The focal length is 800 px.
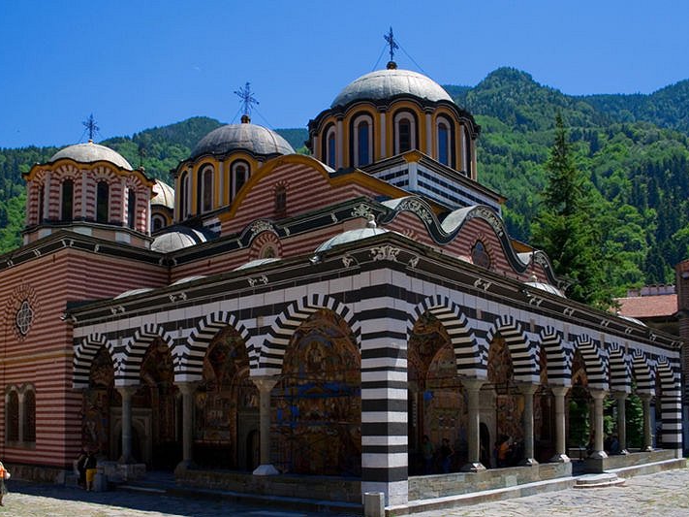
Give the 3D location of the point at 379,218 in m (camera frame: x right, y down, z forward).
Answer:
(0.79, -0.90, 18.25)

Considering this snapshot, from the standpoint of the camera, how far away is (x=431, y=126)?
78.9 feet

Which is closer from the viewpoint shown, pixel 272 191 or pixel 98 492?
pixel 98 492

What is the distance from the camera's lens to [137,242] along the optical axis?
23615 mm

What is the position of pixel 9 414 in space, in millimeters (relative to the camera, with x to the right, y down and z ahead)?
(-9424, 4385, 22385)

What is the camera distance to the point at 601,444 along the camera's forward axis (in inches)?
802

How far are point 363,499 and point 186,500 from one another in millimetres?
4552

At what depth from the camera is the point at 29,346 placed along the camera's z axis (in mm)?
21759

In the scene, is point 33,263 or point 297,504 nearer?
point 297,504

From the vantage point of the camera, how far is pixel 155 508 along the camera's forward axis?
1490 cm

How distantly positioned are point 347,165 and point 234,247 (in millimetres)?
4760

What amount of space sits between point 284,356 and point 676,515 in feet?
26.1

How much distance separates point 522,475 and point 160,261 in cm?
1214

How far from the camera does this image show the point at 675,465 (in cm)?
2452

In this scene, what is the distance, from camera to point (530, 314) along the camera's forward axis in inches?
705

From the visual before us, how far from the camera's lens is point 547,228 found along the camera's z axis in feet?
109

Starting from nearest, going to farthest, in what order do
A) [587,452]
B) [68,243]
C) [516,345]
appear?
[516,345] < [68,243] < [587,452]

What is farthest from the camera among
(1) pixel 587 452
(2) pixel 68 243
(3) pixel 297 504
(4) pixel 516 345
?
(1) pixel 587 452

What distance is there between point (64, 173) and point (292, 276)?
11.1m

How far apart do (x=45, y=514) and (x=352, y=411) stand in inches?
259

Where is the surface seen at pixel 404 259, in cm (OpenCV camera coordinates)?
(105, 2, 1400)

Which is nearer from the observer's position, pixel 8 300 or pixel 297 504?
pixel 297 504

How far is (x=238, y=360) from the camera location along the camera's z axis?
794 inches
